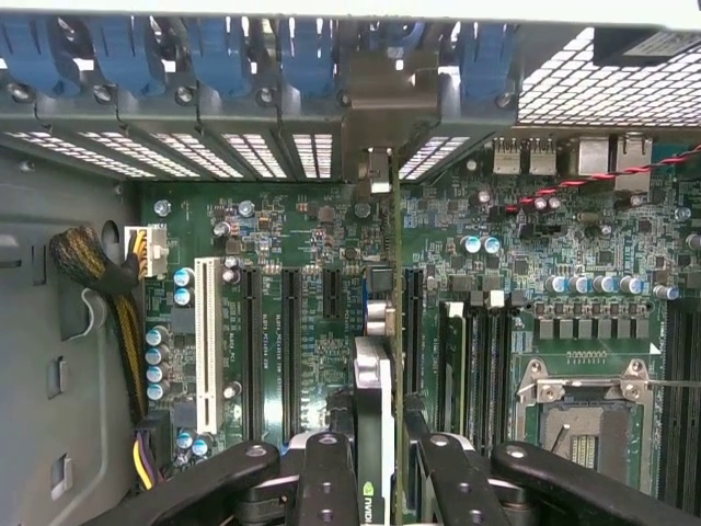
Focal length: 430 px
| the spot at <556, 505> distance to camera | 8.9 centimeters |
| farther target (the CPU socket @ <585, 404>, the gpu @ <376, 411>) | the CPU socket |
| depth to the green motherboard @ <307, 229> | 21.9 centimeters |
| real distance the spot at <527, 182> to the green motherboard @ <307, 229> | 11.6 centimeters |
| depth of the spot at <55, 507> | 15.9 centimeters |
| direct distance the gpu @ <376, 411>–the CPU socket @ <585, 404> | 15.6 centimeters |
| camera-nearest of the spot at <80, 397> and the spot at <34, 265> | the spot at <34, 265> |
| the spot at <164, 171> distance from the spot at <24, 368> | 9.3 centimeters |
